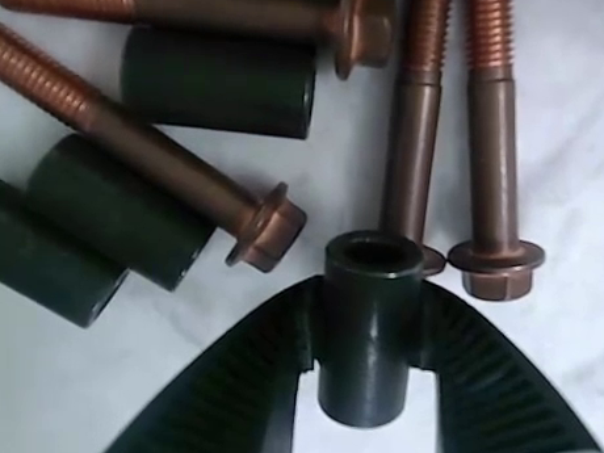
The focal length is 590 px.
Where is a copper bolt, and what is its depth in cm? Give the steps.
Location: (353, 19)
Endpoints: (62, 16), (393, 24)
Size in pixels = sqrt((393 - 62)^2 + (24 - 16)^2) = 331 px
Actual size: about 6.3 cm
Depth = focal length * actual size / size in pixels = 590 * 6.3 / 331 = 11.2 cm
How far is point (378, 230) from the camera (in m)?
0.124
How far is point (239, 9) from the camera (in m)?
0.108
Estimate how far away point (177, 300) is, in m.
0.136
